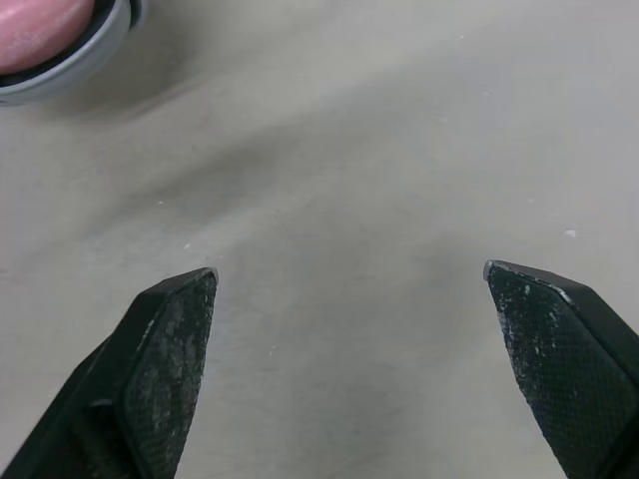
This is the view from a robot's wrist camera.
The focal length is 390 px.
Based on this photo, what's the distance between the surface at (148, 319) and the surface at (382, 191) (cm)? 10.7 cm
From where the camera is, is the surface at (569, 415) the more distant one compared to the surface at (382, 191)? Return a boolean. false
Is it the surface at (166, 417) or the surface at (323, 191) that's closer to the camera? the surface at (166, 417)
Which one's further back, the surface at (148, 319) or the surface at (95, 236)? the surface at (95, 236)
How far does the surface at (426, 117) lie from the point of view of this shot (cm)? 16.4 cm
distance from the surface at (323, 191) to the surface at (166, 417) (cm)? 10.4 cm
